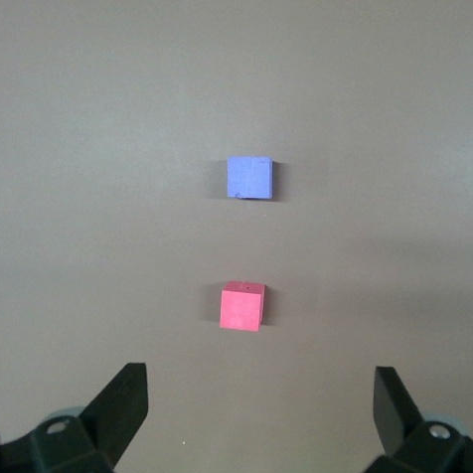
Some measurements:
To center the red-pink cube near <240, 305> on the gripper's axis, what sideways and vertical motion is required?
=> Left by 5.8 cm / down by 7.0 cm
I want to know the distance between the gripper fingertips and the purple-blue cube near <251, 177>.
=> Approximately 42.5 cm
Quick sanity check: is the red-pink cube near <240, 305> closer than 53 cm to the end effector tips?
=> Yes
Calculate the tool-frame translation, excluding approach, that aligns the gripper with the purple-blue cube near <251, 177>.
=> Left by 3.9 cm / up by 12.2 cm
